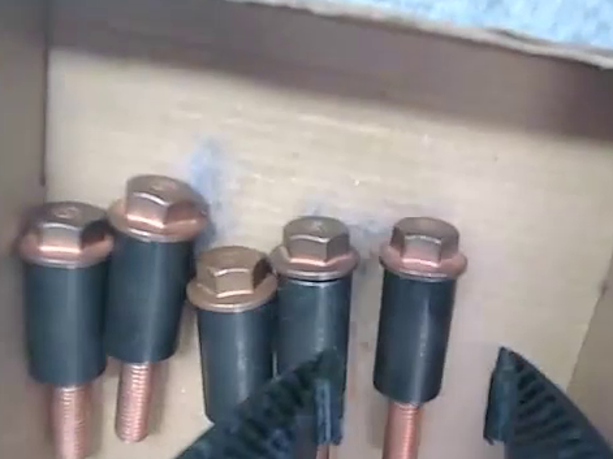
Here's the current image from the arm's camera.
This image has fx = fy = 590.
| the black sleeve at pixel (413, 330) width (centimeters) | 1.7 |
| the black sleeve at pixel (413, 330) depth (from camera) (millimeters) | 136 |
